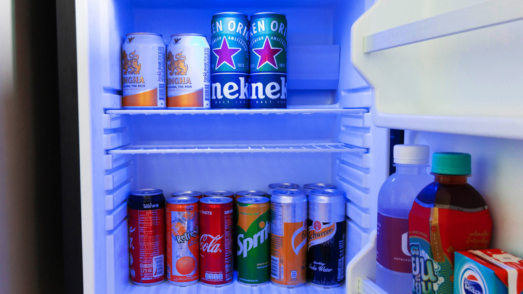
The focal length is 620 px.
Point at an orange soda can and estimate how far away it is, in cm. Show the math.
Pixel: (182, 240)
Edges: (182, 196), (183, 285)
Apparent size = √((183 - 182)² + (285 - 196)²) = 89 px
Real size ≈ 13.4 cm
Distance from the camera = focal length × real size / apparent size = 620 × 13.4 / 89 = 93.3 cm
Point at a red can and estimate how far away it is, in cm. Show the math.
Pixel: (147, 236)
Edges: (146, 188), (147, 285)
Apparent size = √((147 - 146)² + (285 - 188)²) = 97 px
Real size ≈ 14.5 cm
Distance from the camera = focal length × real size / apparent size = 620 × 14.5 / 97 = 92.7 cm
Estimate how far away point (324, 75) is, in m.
0.99
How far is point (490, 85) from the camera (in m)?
0.63
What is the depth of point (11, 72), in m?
0.82
